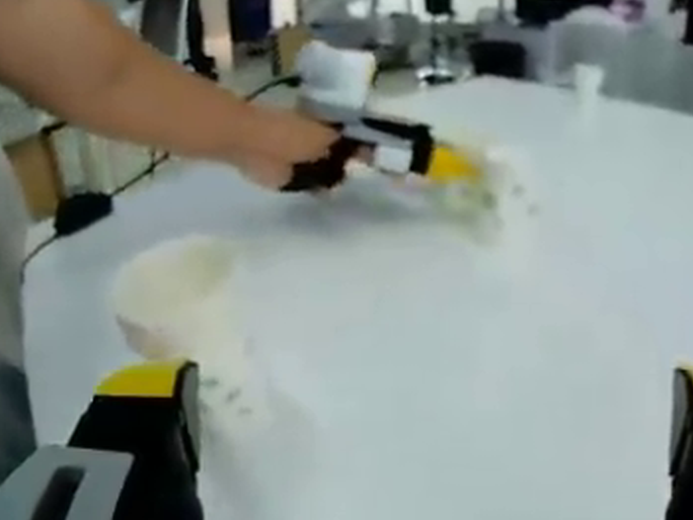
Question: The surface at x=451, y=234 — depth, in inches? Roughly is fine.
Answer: 16 in

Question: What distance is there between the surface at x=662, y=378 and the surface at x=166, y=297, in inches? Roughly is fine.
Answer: 12 in

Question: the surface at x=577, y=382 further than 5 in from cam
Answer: Yes

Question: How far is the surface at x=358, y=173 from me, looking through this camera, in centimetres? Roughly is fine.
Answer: 55 cm

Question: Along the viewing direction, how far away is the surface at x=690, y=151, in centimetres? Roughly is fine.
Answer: 51 cm

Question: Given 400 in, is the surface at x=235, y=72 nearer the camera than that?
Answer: Yes

